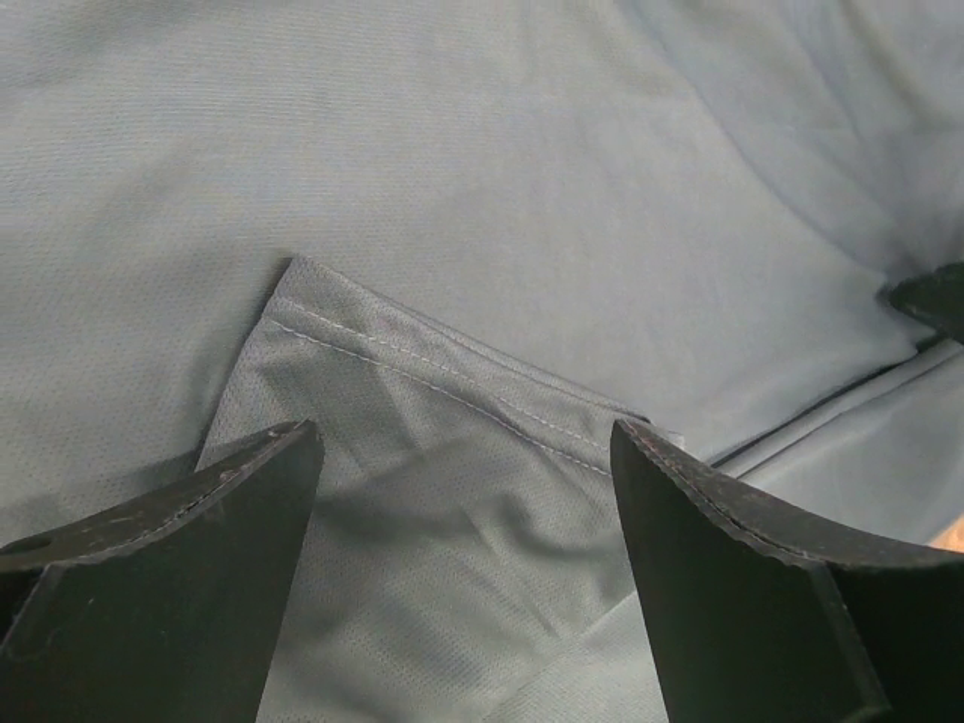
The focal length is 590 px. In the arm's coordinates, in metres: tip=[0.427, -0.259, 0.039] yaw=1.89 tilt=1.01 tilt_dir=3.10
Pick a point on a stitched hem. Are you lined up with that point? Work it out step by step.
Stitched hem: at (451, 383)
Where the gripper would land, going straight down: (427, 429)
Gap right in the image ≈ 0.007 m
Gap up in the image ≈ 0.012 m
Image right, in the arm's axes = (cos(yaw), sin(yaw)) = (cos(1.89), sin(1.89)) = (-0.314, 0.949)
Image up, in the arm's axes = (-sin(yaw), cos(yaw)) = (-0.949, -0.314)
Move = gap right * image right + gap up * image up = 0.007 * (-0.314, 0.949) + 0.012 * (-0.949, -0.314) = (-0.014, 0.003) m
New position = tip + move = (0.427, -0.259) + (-0.014, 0.003) = (0.413, -0.256) m
Length of the move = sqrt((-0.014)^2 + 0.003^2) = 0.014 m
Lined up (within 0.02 m)? 0.014 < 0.02, so yes
